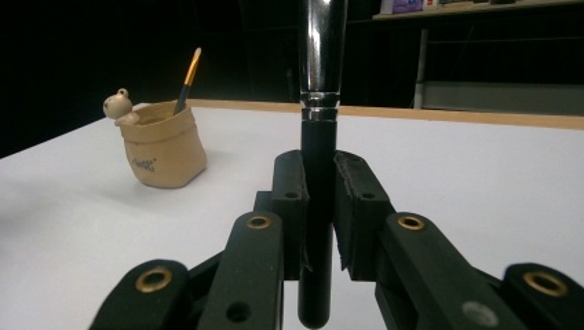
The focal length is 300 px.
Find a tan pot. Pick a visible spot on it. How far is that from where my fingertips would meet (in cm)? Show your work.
Where the fingertips would meet: at (315, 182), depth ≈ 11.2 cm
Tan pot: at (164, 151), depth ≈ 30.3 cm
Forward = object depth - fingertip depth = 30.3 - 11.2 = 19.1 cm
Right of the fingertips ≈ -13.7 cm
Down from the fingertips ≈ -2.0 cm
Distance = sqrt(forward^2 + right^2 + down^2) = sqrt(19.1^2 + (-13.7)^2 + (-2.0)^2) = 23.6 cm
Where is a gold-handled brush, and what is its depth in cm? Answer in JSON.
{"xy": [183, 96], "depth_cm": 32.5}
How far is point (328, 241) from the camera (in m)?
0.09
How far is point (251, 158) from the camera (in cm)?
36.3
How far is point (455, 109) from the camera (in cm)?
155.2
